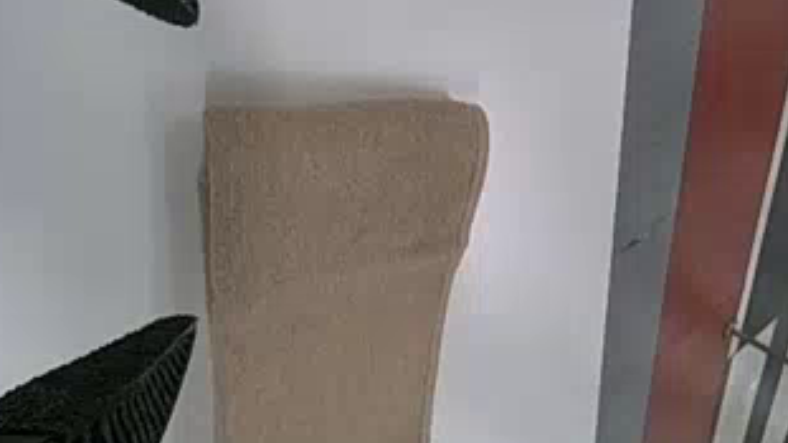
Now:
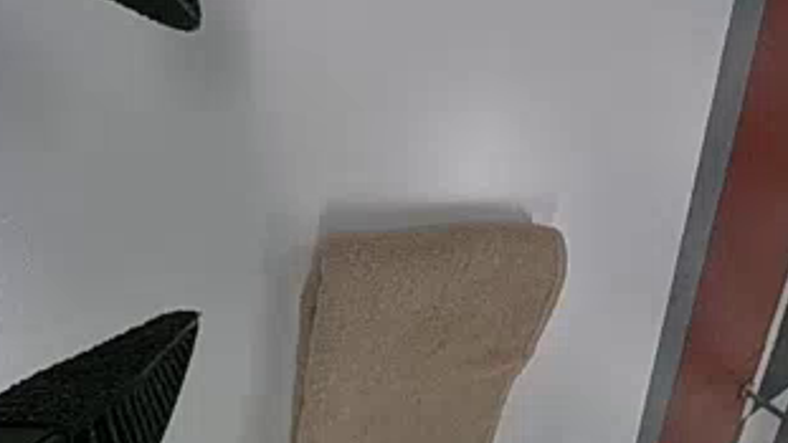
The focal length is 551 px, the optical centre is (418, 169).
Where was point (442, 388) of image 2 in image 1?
[372, 281]
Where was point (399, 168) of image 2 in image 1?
[288, 33]
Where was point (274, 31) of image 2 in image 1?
out of view
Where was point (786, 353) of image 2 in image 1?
[765, 289]
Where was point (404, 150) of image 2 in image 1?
[291, 13]
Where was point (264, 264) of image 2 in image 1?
[146, 141]
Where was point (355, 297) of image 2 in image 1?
[252, 171]
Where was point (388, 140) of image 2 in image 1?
[271, 0]
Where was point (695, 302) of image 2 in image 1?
[672, 246]
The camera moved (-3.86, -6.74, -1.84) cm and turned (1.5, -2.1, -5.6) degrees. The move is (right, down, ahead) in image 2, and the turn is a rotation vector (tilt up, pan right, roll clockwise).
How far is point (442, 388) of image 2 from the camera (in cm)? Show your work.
In image 1: (372, 281)
Lens distortion: small
With the camera's turn undone = (372, 281) rotated by (-1.5, 2.1, 5.6) degrees = (381, 292)
Shift in y = 292 - 388 = -96 px
Pixels from centre = 292 - 169 = 123 px
Depth = (focal length * move down - pixels from centre * move ahead) / shift = (551 * (-6.74) - 123 * (-1.84)) / (-96) = (-3713.74 - (-226.32)) / (-96) = -3487.42 / (-96) = 36.3 cm
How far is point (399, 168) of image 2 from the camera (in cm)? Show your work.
In image 1: (288, 33)
Lens distortion: small
With the camera's turn undone = (288, 33) rotated by (-1.5, 2.1, 5.6) degrees = (323, 38)
Shift in y = 38 - 168 = -130 px
Pixels from centre = 38 - 169 = -131 px
Depth = (focal length * move down - pixels from centre * move ahead) / shift = (551 * (-6.74) - (-131) * (-1.84)) / (-130) = (-3713.74 - 241.04) / (-130) = -3954.78 / (-130) = 30.4 cm
